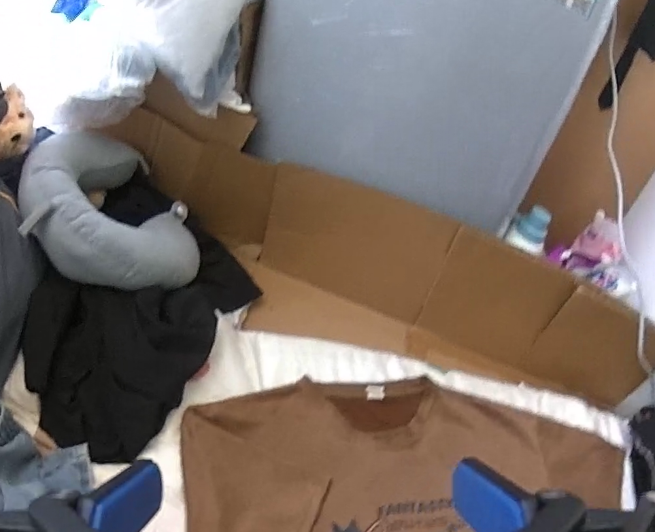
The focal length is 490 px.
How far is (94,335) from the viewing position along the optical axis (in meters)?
0.537

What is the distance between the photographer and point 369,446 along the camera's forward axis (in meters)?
0.604

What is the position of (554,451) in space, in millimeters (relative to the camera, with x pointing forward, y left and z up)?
(658, -366, -281)

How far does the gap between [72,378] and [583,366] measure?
0.806 m

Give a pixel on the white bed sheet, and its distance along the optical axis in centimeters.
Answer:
(246, 374), 63.2 centimeters

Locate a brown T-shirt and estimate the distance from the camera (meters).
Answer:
(396,465), 0.590 meters

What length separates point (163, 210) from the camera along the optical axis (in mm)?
707

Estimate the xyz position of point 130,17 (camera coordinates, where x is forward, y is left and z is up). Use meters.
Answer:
(0.533, 0.249, 0.338)

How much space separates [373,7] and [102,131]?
17.36 inches

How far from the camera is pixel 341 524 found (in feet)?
1.702

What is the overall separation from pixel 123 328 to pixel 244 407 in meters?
0.185

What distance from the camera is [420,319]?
2.673ft

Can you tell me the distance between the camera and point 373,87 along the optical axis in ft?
2.061

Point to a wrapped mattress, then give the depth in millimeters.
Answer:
(416,34), 567 millimeters

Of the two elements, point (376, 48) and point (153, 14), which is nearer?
point (153, 14)

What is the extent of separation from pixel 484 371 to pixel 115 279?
0.595 metres

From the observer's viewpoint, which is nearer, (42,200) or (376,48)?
(42,200)

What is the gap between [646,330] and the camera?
2.124ft

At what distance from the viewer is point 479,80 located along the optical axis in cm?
58.7

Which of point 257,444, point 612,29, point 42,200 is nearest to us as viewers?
point 42,200
